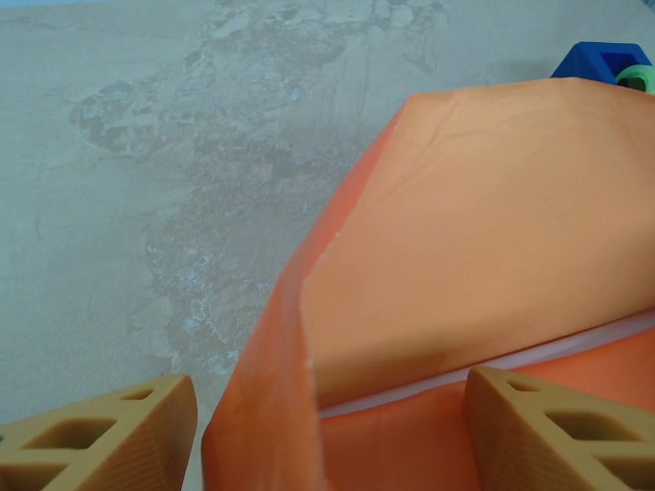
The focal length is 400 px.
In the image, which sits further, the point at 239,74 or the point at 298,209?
the point at 239,74

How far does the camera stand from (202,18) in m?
0.379

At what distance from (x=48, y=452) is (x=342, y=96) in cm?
33.7

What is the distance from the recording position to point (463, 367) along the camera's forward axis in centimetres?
10.0

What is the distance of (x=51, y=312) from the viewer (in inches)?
9.18

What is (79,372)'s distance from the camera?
0.220m

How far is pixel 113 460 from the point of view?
2.39 inches

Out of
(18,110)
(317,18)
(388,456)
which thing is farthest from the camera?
(317,18)

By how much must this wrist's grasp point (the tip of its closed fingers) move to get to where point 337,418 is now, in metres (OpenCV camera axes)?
(0.002, 0.007, 0.000)

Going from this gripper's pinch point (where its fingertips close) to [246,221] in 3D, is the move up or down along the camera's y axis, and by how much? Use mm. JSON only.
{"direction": "up", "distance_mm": 49}

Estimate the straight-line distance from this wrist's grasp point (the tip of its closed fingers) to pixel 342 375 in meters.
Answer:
0.007

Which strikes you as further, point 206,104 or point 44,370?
point 206,104

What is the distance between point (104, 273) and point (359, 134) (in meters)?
0.216

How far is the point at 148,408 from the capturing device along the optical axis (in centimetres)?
7.4

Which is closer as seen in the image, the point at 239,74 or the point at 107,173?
the point at 107,173

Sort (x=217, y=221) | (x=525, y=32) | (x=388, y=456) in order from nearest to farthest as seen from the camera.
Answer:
(x=388, y=456) → (x=217, y=221) → (x=525, y=32)

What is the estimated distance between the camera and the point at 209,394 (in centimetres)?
22.3

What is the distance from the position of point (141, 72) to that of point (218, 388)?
0.886 ft

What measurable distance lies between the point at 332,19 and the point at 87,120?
9.94 inches

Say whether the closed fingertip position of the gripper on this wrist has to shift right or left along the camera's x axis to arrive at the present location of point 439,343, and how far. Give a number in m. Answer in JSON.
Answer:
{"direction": "right", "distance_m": 0.026}

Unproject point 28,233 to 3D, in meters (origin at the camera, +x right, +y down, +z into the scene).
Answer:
(-0.191, -0.006, 0.255)

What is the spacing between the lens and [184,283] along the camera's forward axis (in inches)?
9.90

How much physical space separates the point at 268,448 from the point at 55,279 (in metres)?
0.223

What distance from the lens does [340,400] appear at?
9.4 centimetres

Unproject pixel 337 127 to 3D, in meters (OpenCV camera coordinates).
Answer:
(0.012, -0.096, 0.332)

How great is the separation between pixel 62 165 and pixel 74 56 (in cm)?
11.8

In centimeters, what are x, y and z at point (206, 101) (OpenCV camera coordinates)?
(-9.7, -11.7, 32.8)
